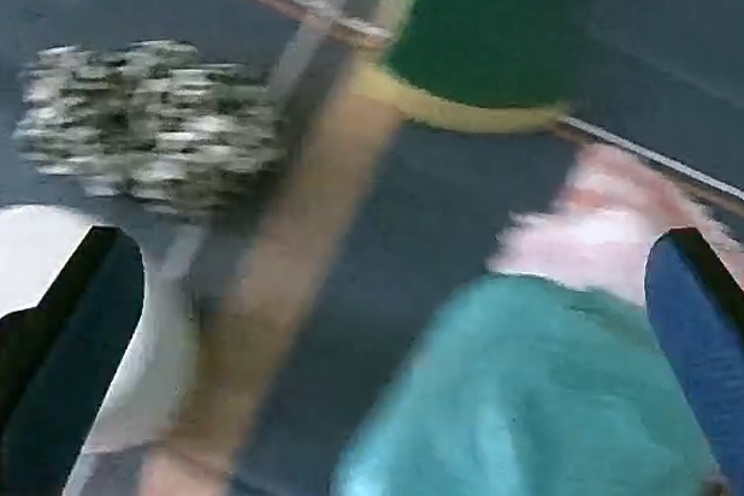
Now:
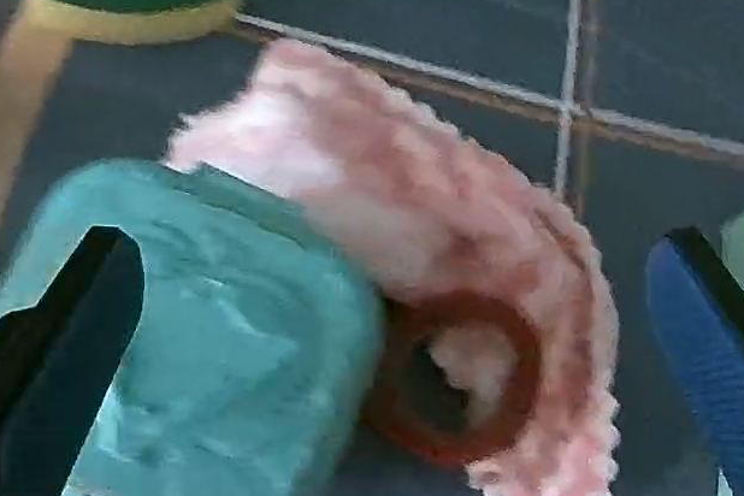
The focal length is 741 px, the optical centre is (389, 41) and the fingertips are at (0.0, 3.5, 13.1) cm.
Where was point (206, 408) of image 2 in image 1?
out of view
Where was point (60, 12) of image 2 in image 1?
[400, 93]
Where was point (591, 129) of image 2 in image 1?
out of view
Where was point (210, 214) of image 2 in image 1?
[604, 333]
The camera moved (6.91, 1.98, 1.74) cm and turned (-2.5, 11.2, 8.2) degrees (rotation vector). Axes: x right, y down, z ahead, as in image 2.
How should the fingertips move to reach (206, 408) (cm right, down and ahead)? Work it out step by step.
Match in image 1: out of view, so can't triangulate
Depth ≈ 13.2 cm
Right of the camera ≈ -3.7 cm
Down from the camera ≈ 7.3 cm
Offset = (right, down, depth) - fingertips = (-3.7, 7.3, 13.2) - (0.0, 3.5, 13.1) = (-3.7, 3.8, 0.1) cm
Between the fingers? no
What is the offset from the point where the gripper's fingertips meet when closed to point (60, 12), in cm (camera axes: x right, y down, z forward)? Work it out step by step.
Match in image 1: (400, 93)
Lens distortion: too large to triangulate
Depth ≈ 23.7 cm
Right of the camera ≈ -11.3 cm
Down from the camera ≈ -1.0 cm
Offset = (right, down, depth) - fingertips = (-11.3, -1.0, 23.7) - (0.0, 3.5, 13.1) = (-11.3, -4.5, 10.6) cm
Between the fingers? no
